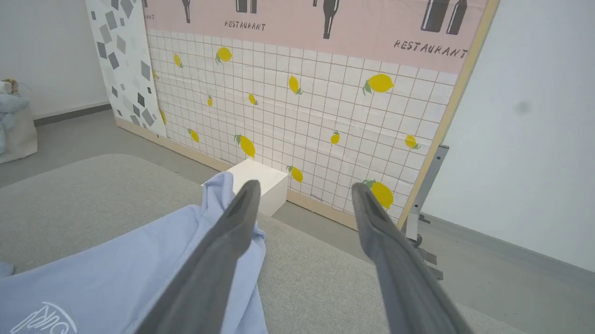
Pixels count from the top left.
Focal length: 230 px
- How much extra depth does the point at <95, 105> have over the point at <450, 282>?
- 94.3 cm
- depth of the point at <69, 132>
- 142.0 cm
- The point at <371, 44>: less than 100 cm from camera? Return a boolean.
- true
- Camera-to-point at <389, 279> range?
- 7.0 cm
- I need to know which is nearer the camera, the point at <191, 172> or the point at <290, 131>.
- the point at <290, 131>
- What is the Euclidean distance between the point at <450, 282> and the point at <69, 132>?
- 214.2 cm
